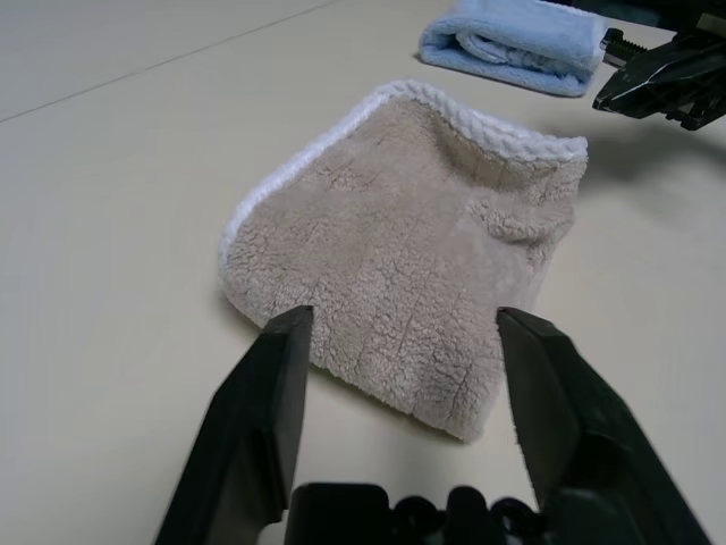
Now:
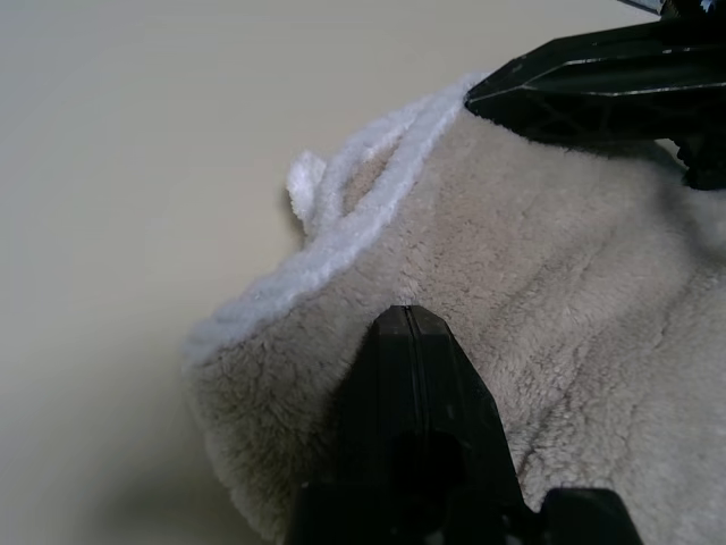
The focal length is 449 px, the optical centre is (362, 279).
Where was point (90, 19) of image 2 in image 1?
[111, 134]
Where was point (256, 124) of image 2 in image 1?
[236, 185]
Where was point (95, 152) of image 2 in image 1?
[133, 213]
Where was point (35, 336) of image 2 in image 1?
[118, 315]
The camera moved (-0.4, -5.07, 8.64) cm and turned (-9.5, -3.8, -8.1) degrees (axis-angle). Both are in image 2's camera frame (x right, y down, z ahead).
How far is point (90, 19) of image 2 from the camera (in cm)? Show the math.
In image 1: (111, 134)
Lens distortion: small
Corrected for the turn = (111, 134) rotated by (9.5, 3.8, 8.1) degrees = (160, 19)
Disparity in x = 160 - 90 = 70 px
Pixels from centre = 160 - 362 = -202 px
Depth = (focal length * move right - pixels from centre * move ahead) / disparity = (449 * (-0.4) - (-202) * 8.64) / 70 = (-179.6 - (-1745.28)) / 70 = 1565.68 / 70 = 22.4 cm
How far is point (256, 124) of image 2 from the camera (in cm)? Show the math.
In image 1: (236, 185)
Lens distortion: small
Corrected for the turn = (236, 185) rotated by (9.5, 3.8, 8.1) degrees = (282, 90)
Disparity in y = 90 - 124 = -34 px
Pixels from centre = 90 - 279 = -189 px
Depth = (focal length * move down - pixels from centre * move ahead) / disparity = (449 * (-5.07) - (-189) * 8.64) / (-34) = (-2276.43 - (-1632.96)) / (-34) = -643.47 / (-34) = 18.9 cm
